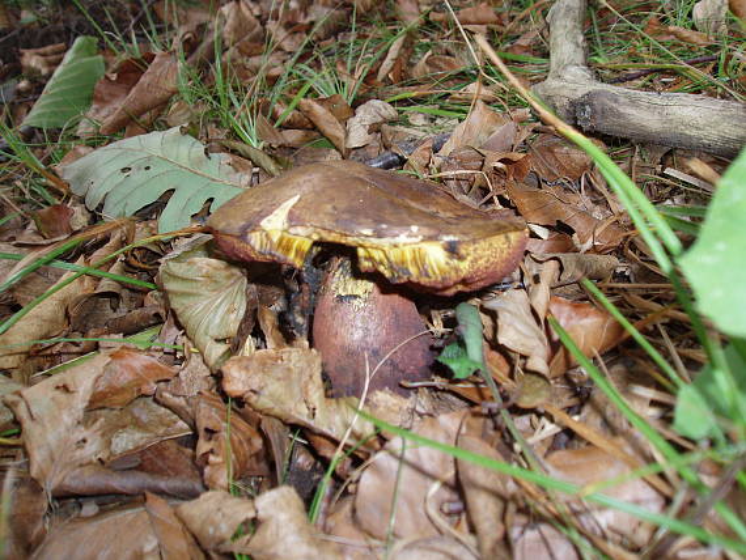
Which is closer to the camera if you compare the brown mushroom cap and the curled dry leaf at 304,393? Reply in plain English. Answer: The brown mushroom cap sits closer.
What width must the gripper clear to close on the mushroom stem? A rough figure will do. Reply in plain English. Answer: Probably around 0.04m.
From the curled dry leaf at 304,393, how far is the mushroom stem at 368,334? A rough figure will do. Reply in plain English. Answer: About 0.03m, straight-line.
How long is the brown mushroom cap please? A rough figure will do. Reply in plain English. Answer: I'd guess 0.10m.
